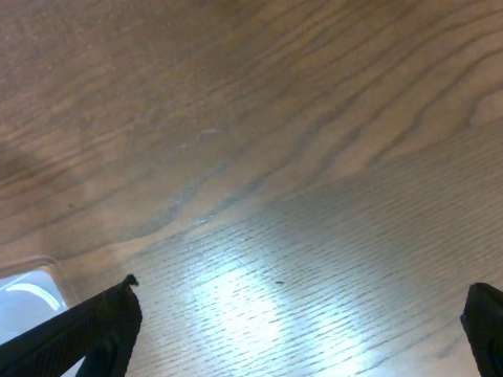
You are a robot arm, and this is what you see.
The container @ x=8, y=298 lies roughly 27.4 cm from the fingertips.
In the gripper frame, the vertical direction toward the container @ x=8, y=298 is down.
